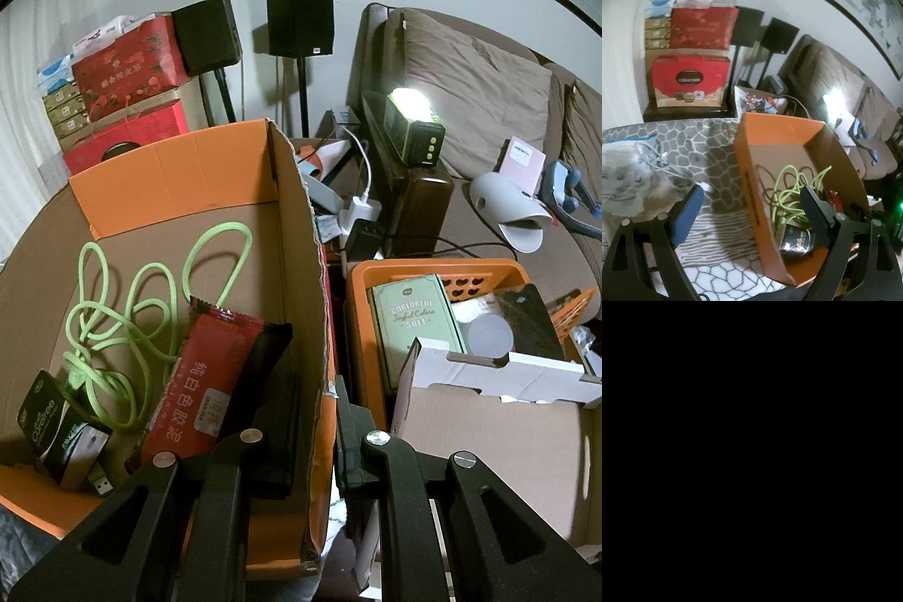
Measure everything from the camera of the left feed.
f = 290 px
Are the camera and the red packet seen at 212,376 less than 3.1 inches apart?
No.

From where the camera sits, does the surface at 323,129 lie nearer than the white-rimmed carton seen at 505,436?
No.

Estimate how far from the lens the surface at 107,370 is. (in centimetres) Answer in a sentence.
Seen from the camera, the surface at 107,370 lies at a depth of 18.4 centimetres.

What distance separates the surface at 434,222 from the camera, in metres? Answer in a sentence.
The surface at 434,222 appears at a camera distance of 0.394 metres.

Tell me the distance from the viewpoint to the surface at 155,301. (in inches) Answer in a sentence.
In this image, the depth of the surface at 155,301 is roughly 8.6 inches.

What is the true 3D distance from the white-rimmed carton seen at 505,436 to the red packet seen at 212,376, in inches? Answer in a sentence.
A straight line from the white-rimmed carton seen at 505,436 to the red packet seen at 212,376 would be 9.7 inches long.

